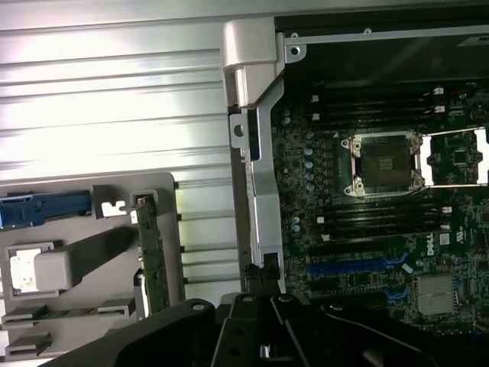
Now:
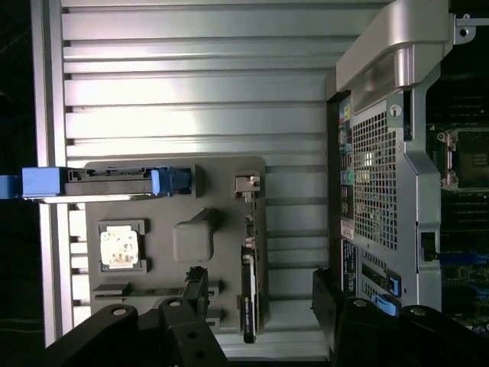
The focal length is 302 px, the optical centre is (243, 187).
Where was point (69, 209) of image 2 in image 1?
out of view
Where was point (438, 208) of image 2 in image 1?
[278, 228]
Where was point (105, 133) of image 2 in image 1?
[14, 157]
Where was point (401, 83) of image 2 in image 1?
[241, 104]
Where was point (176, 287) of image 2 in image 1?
[89, 308]
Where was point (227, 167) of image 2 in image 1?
[135, 185]
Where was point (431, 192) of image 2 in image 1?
[269, 213]
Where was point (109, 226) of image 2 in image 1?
[19, 250]
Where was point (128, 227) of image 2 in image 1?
[38, 250]
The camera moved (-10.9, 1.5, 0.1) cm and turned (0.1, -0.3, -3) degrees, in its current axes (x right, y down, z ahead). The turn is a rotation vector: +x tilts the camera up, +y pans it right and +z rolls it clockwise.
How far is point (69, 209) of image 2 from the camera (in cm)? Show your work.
Match in image 1: out of view, so can't triangulate
Estimated depth ≈ 36.9 cm
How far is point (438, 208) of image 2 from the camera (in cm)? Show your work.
Match in image 1: (278, 228)
Lens distortion: small
Without the rotation = (278, 228) rotated by (-0.1, 0.3, 3) degrees = (277, 230)
Parallax in x = 277 − 438 = -161 px
Pixels from centre = 277 − 243 = 34 px
Depth = (focal length × move right − pixels from centre × move ahead) / parallax = (302 × (-10.9) − 34 × 0.1) / (-161) = (-3291.8 − 3.4) / (-161) = -3295.2 / (-161) = 20.5 cm
